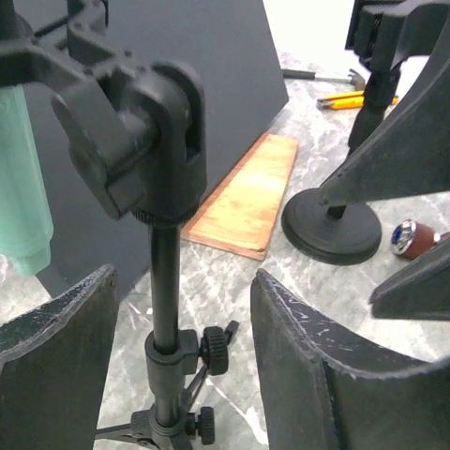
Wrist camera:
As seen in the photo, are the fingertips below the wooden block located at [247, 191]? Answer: yes
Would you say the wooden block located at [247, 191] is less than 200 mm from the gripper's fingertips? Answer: no
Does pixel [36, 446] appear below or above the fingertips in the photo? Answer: below
